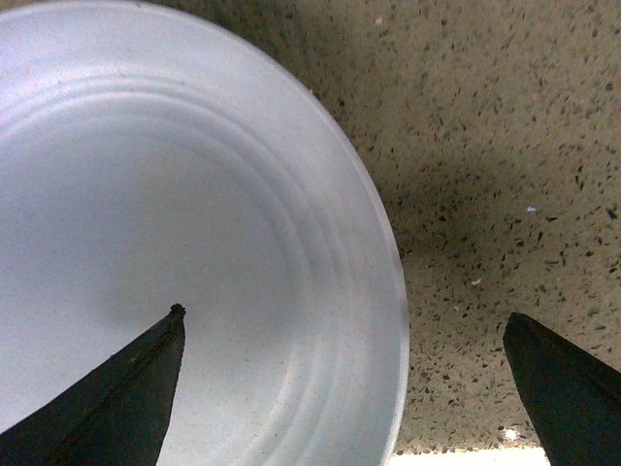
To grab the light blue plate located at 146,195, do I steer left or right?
Going by the photo, left.

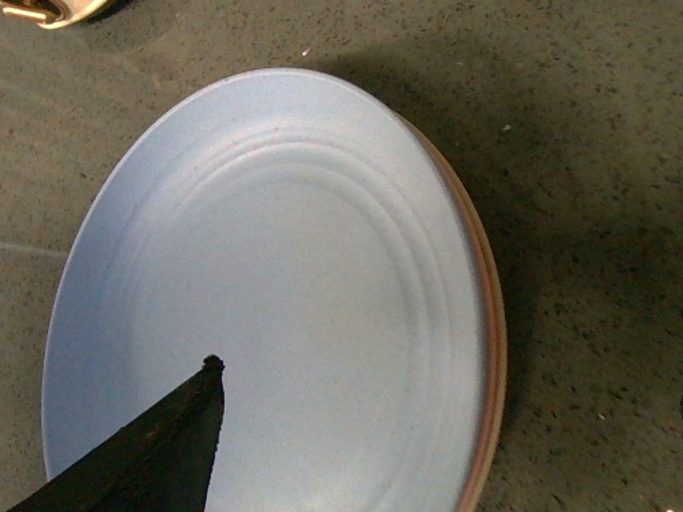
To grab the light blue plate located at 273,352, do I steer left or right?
Going by the photo, left.

